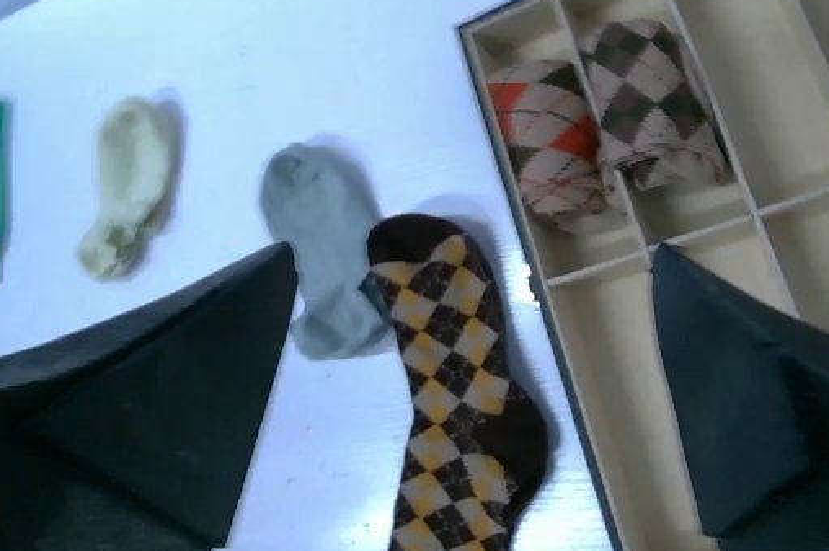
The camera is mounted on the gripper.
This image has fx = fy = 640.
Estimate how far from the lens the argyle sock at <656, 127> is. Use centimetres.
That's 32.4 centimetres.
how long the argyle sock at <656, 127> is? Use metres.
About 0.088 metres, I think.
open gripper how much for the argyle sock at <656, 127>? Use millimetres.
About 53 millimetres.
